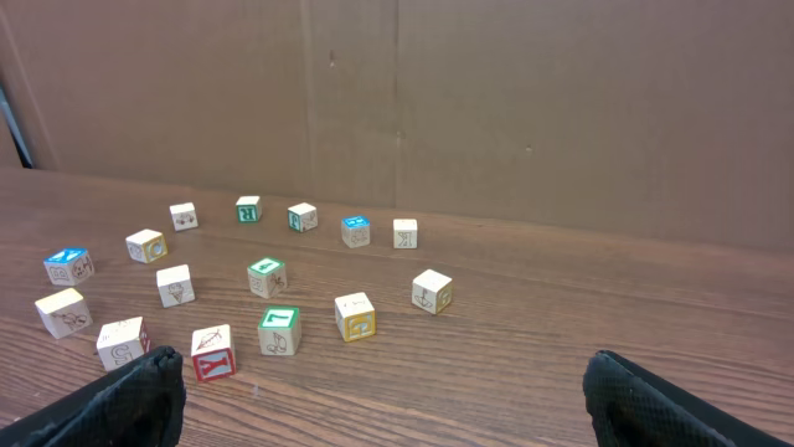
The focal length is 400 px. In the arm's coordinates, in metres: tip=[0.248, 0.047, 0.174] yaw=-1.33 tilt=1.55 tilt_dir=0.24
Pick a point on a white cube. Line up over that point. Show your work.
White cube: pixel (62, 308)
Spot straight below the gripper: below the picture
Offset right in the picture ~ -0.305 m
Offset up in the picture ~ 0.222 m
Picture right, in the arm's axes = (cos(yaw), sin(yaw)) = (cos(-1.33), sin(-1.33)) = (0.238, -0.971)
Picture up, in the arm's axes = (-sin(yaw), cos(yaw)) = (0.971, 0.238)
Move = offset right * picture right + offset up * picture up = -0.305 * (0.238, -0.971) + 0.222 * (0.971, 0.238) = (0.143, 0.349) m
Target = tip + move = (0.248, 0.047) + (0.143, 0.349) = (0.391, 0.396) m
Length of the move = sqrt(0.143**2 + 0.349**2) = 0.377 m
Lined up before moving (within 0.02 m)? 0.377 >= 0.02, so no
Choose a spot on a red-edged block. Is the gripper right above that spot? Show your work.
Red-edged block: pixel (214, 365)
Spot straight below the gripper: below the picture
Offset right in the picture ~ -0.144 m
Offset up in the picture ~ 0.168 m
Picture right, in the arm's axes = (cos(yaw), sin(yaw)) = (cos(-1.33), sin(-1.33)) = (0.238, -0.971)
Picture up, in the arm's axes = (-sin(yaw), cos(yaw)) = (0.971, 0.238)
Move = offset right * picture right + offset up * picture up = -0.144 * (0.238, -0.971) + 0.168 * (0.971, 0.238) = (0.129, 0.180) m
Target = tip + move = (0.248, 0.047) + (0.129, 0.180) = (0.377, 0.227) m
Length of the move = sqrt(0.129**2 + 0.180**2) = 0.221 m
Lined up (within 0.02 m)? 0.221 >= 0.02, so no
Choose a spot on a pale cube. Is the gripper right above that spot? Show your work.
Pale cube: pixel (175, 284)
Spot straight below the gripper: below the picture
Offset right in the picture ~ -0.223 m
Offset up in the picture ~ 0.268 m
Picture right, in the arm's axes = (cos(yaw), sin(yaw)) = (cos(-1.33), sin(-1.33)) = (0.238, -0.971)
Picture up, in the arm's axes = (-sin(yaw), cos(yaw)) = (0.971, 0.238)
Move = offset right * picture right + offset up * picture up = -0.223 * (0.238, -0.971) + 0.268 * (0.971, 0.238) = (0.207, 0.280) m
Target = tip + move = (0.248, 0.047) + (0.207, 0.280) = (0.455, 0.327) m
Length of the move = sqrt(0.207**2 + 0.280**2) = 0.348 m
Lined up (within 0.02 m)? 0.348 >= 0.02, so no
